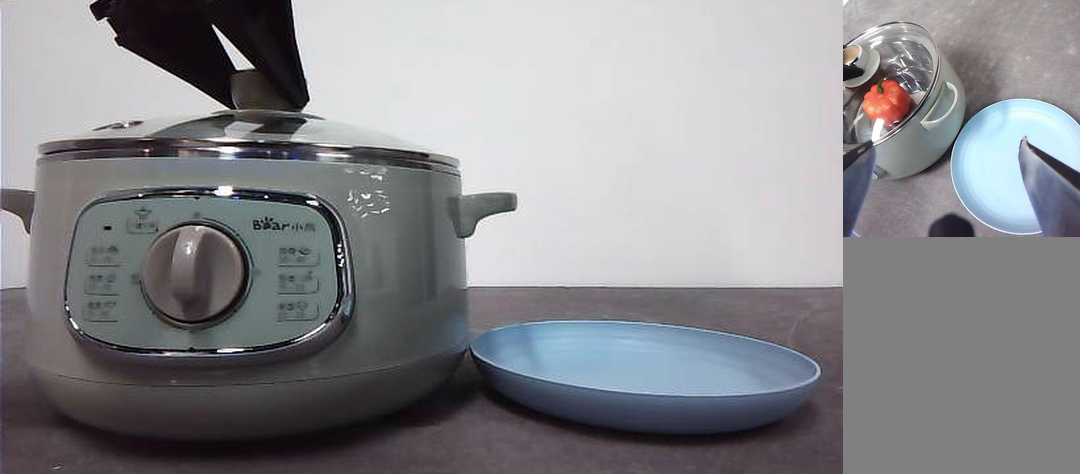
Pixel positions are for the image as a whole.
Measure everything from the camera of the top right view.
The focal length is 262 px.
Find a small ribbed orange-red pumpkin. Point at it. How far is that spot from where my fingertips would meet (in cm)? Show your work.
Where the fingertips would meet: at (947, 146), depth ≈ 13.4 cm
Small ribbed orange-red pumpkin: at (885, 102), depth ≈ 42.8 cm
Forward = object depth − fingertip depth = 42.8 − 13.4 = 29.4 cm
Right of the fingertips ≈ -10.0 cm
Down from the fingertips ≈ -1.6 cm
Straight-line distance = √(forward² + right² + down²) = √(29.4² + (-10.0)² + (-1.6)²) = 31.1 cm
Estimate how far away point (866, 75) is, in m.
0.379
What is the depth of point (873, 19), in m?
0.794
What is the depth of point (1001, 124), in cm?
43.8
